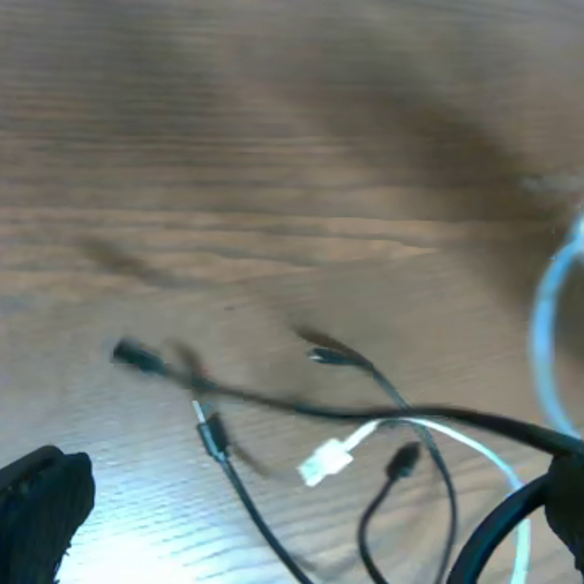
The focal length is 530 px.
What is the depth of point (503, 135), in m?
0.433
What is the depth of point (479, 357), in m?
0.395
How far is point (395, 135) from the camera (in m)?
0.388
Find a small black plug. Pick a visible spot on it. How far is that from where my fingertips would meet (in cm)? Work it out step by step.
Where the fingertips would meet: at (319, 479), depth ≈ 9.5 cm
Small black plug: at (403, 463), depth ≈ 35.8 cm
Forward = object depth - fingertip depth = 35.8 - 9.5 = 26.3 cm
Right of the fingertips ≈ 5.4 cm
Down from the fingertips ≈ 8.2 cm
Distance = sqrt(forward^2 + right^2 + down^2) = sqrt(26.3^2 + 5.4^2 + 8.2^2) = 28.1 cm
